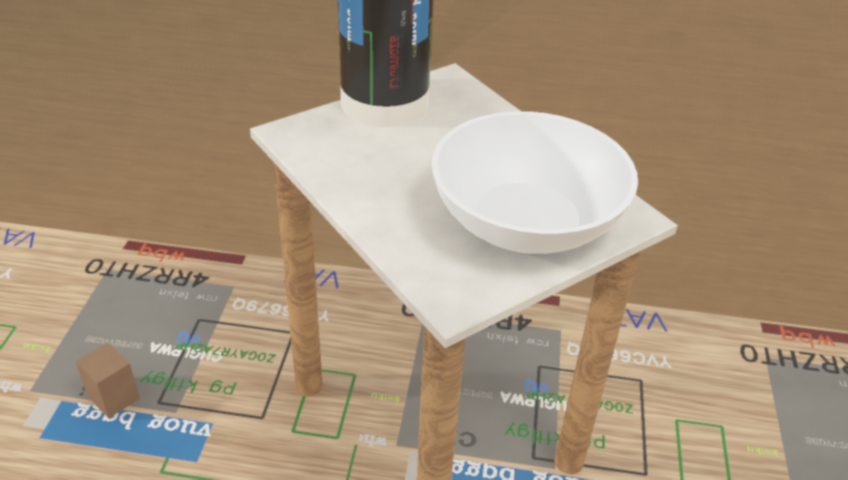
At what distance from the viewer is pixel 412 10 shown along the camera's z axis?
50.1cm

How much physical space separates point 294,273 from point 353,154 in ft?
0.381

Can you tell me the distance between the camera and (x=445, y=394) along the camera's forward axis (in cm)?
46.4

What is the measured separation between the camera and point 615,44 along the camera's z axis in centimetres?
276.9

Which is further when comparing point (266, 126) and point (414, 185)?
point (266, 126)

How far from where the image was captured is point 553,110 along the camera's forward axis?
8.052 feet

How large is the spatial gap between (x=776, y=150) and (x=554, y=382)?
187.8cm

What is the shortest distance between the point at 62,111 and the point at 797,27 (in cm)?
235.7

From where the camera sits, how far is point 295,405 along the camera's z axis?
679 mm

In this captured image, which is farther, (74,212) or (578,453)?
(74,212)

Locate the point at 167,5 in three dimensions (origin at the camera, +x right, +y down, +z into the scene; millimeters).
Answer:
(-859, -786, 2870)

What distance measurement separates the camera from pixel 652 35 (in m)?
2.825

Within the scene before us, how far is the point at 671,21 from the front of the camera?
2.907 metres

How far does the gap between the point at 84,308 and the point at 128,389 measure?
12.4cm

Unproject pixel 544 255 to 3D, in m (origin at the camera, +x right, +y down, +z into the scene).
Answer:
(0.065, 0.008, 0.460)

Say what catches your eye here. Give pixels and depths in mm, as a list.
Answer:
- bowl (533, 180): 502 mm

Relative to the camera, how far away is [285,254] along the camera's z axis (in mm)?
591
